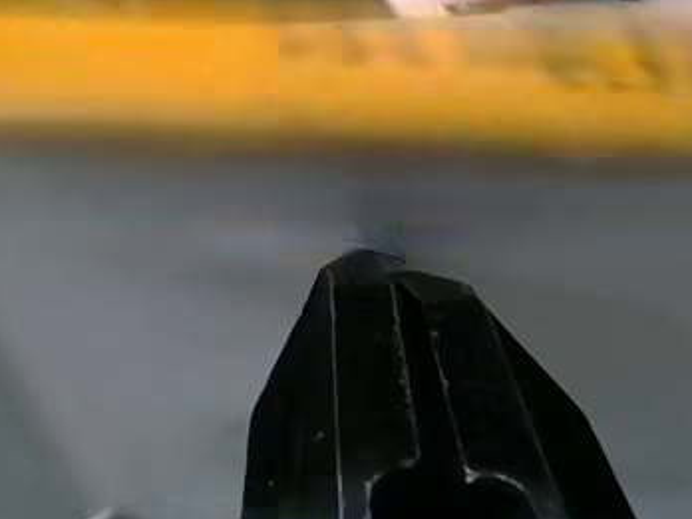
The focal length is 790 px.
- Report the point-to-point distance between the spot at [364, 444] and the spot at [484, 448]. Report lengths in mm. Roughly is fine. Number only.
= 10
- I'm trying to figure out if the spot at [366, 245] or the spot at [364, 444] is closer to the camera. Which?
= spot at [364, 444]
- What's the camera depth reading for the spot at [12, 360], in mm? Roughly is fine. Number only.
= 122
- Give me the depth of the spot at [384, 392]. Report lengths in mm. Roughly is fine. Number only.
= 70
- Tell me how far into the scene the spot at [400, 303] sits, measured from the camera. Report lengths in mm. Roughly is fine. Number only.
= 81
- What's the camera depth reading for the spot at [211, 267], in mm? Roughly is fine. Number only.
= 104
